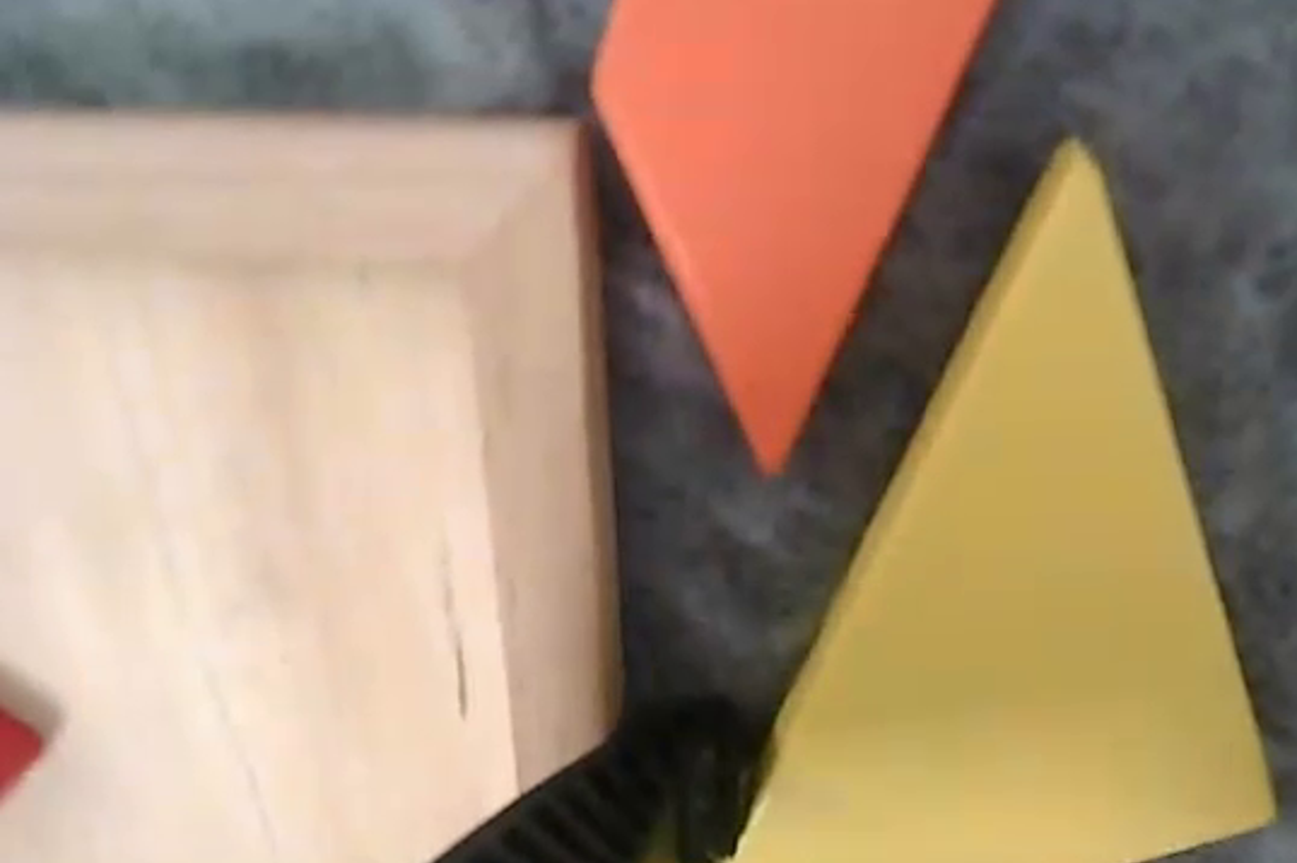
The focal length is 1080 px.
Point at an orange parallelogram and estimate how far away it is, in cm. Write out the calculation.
Pixel: (772, 136)
Edge pixels: (590, 85), (896, 223)
Span in the image = √((896 − 590)² + (223 − 85)²) = 336 px
Real span ≈ 2.7 cm
Depth = focal length × real span / span in the image = 1080 × 2.7 / 336 = 8.7 cm
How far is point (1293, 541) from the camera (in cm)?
10.7
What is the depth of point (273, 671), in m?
0.117
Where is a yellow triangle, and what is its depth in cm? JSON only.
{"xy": [1013, 666], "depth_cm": 10.7}
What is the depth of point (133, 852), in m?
0.127
